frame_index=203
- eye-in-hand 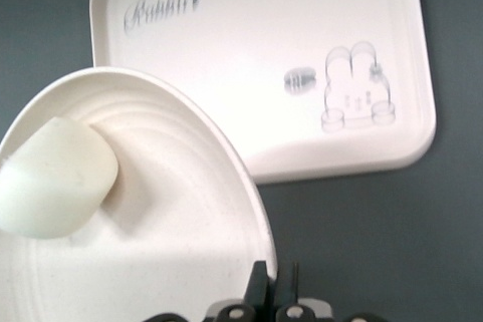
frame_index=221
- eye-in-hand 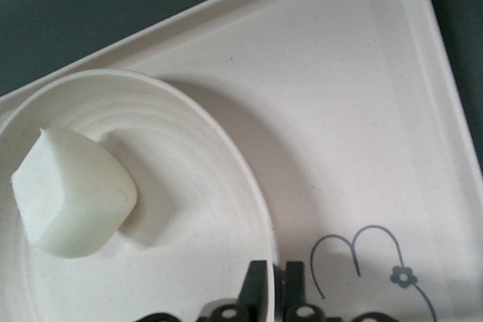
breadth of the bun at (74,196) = 5.2cm.
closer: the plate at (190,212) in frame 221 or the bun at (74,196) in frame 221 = The bun.
